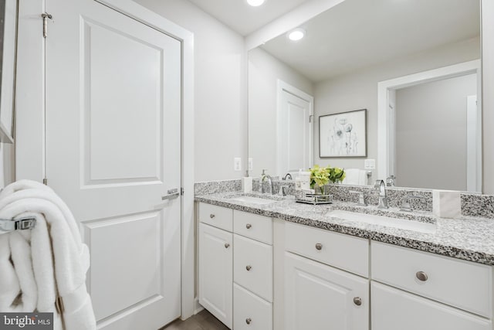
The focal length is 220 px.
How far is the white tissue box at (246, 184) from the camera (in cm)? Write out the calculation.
Opposite edges: (246, 176), (246, 193)
Actual size ≈ 14.5 cm
Apparent size = 193 − 176 = 17 px
Depth = focal length × actual size ÷ apparent size = 220 × 14.5 ÷ 17 = 187.6 cm
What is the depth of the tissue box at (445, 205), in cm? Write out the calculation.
Opposite edges: (432, 204), (461, 204)
Actual size ≈ 13.9 cm
Apparent size = 461 − 432 = 29 px
Depth = focal length × actual size ÷ apparent size = 220 × 13.9 ÷ 29 = 105.4 cm
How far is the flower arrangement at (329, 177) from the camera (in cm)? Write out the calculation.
Opposite edges: (309, 176), (345, 176)
Actual size ≈ 24.4 cm
Apparent size = 345 − 309 = 36 px
Depth = focal length × actual size ÷ apparent size = 220 × 24.4 ÷ 36 = 149.1 cm
